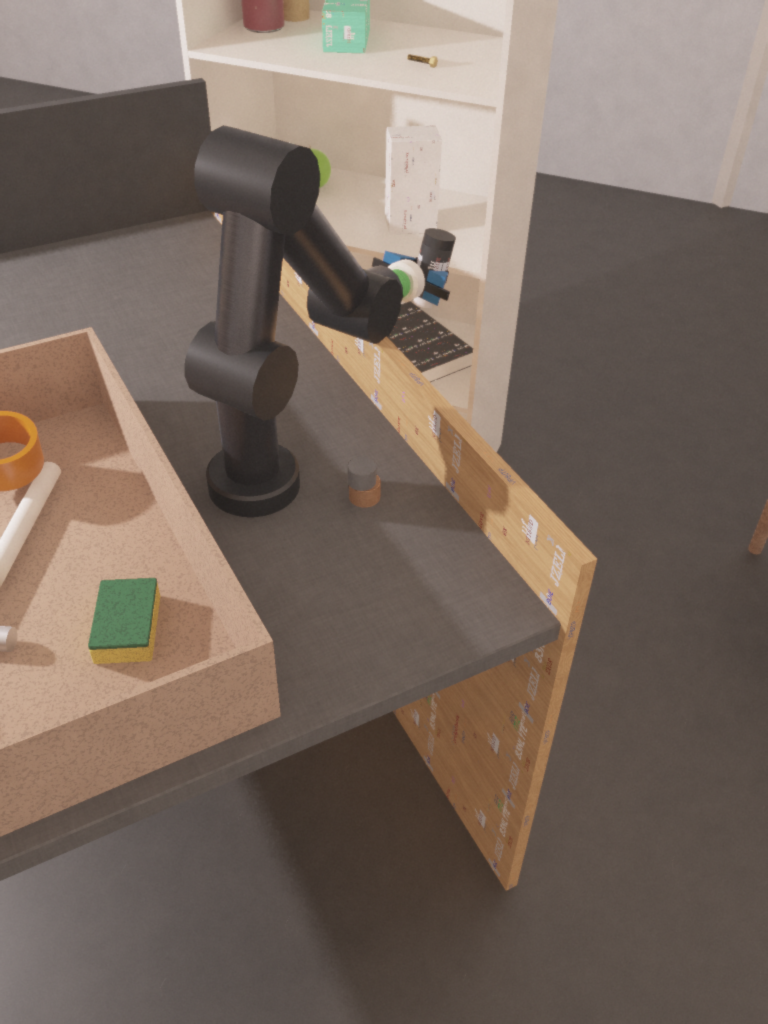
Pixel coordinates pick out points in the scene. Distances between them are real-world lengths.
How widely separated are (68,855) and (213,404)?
30.36 inches

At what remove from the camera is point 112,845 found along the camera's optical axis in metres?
1.521

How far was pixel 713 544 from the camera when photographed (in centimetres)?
204.6

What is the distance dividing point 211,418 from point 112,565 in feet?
0.967

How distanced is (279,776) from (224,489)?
67.3cm

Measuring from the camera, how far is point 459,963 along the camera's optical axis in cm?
139.6

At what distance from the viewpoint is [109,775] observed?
2.872 ft

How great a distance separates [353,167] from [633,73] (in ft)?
5.290

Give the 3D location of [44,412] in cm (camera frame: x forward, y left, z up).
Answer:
(128.6, 46.4, 13.6)

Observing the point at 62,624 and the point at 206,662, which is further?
the point at 62,624

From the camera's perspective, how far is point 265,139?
942 millimetres

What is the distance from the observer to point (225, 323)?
1.022 metres

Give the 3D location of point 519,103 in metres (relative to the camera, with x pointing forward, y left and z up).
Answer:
(1.558, -0.224, 0.676)

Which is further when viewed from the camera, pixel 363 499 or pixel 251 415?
pixel 363 499

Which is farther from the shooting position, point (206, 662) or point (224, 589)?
point (224, 589)

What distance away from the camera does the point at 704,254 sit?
3.000 metres

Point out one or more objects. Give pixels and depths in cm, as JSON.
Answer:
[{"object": "bottle", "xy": [434, 256], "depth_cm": 137.9}]

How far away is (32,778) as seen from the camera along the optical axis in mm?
825
